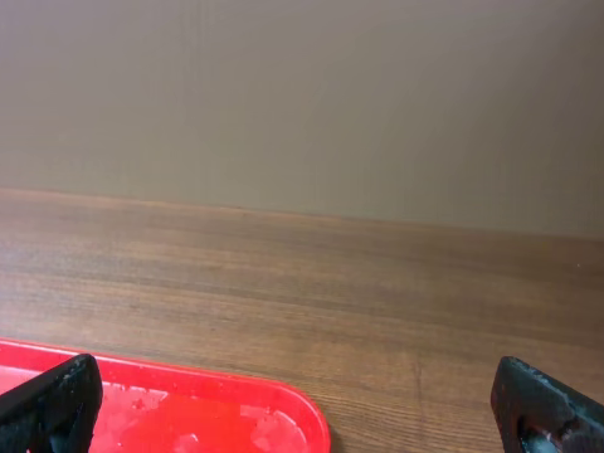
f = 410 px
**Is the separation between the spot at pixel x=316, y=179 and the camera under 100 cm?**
yes

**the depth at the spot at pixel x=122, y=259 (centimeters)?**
Looks like 48.7 cm.

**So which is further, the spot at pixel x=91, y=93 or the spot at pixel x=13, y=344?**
The spot at pixel x=91, y=93 is the more distant one.

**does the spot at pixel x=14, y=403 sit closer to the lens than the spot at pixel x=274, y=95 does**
yes

